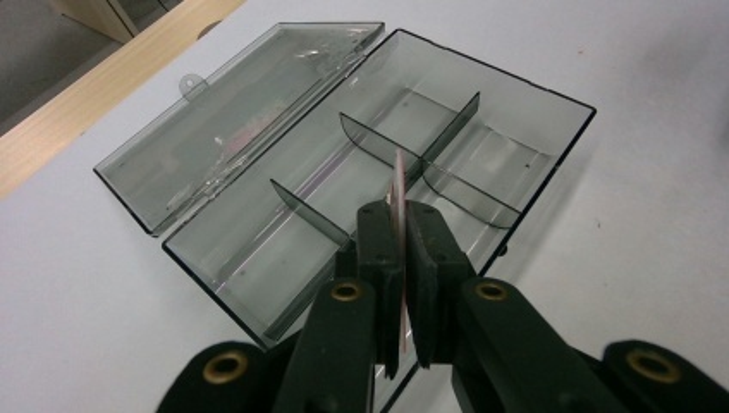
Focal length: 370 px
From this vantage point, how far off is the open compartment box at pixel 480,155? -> Approximately 230 mm.
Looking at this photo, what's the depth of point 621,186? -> Approximately 209 mm.
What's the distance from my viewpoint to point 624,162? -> Approximately 217 mm.
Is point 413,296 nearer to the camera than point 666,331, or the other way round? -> Point 413,296.
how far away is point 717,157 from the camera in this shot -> Approximately 211 mm.
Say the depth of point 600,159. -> Approximately 220 mm.
